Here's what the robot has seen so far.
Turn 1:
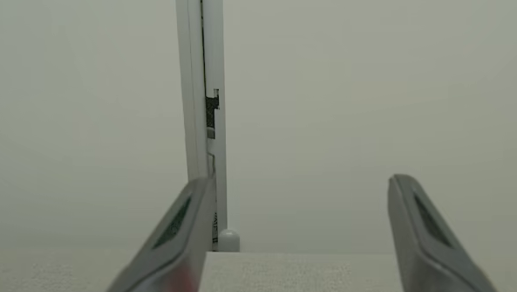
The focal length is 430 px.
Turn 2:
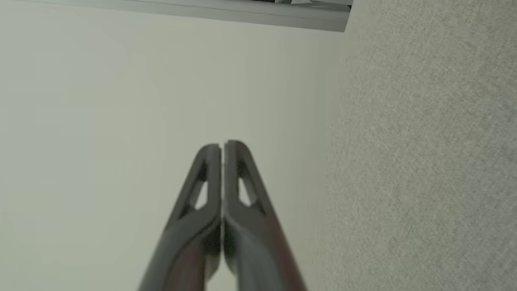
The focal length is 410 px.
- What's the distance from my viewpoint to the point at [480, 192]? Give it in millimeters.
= 203
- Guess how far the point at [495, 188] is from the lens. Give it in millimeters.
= 194
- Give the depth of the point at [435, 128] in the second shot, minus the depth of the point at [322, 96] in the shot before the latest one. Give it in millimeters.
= -441
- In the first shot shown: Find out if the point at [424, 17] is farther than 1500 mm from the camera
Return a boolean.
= False
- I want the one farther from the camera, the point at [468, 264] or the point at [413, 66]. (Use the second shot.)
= point at [413, 66]
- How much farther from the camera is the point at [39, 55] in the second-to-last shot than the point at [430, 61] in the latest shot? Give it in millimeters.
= 428
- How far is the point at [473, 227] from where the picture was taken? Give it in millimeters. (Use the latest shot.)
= 207
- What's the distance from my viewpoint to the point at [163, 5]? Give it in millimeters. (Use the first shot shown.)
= 642
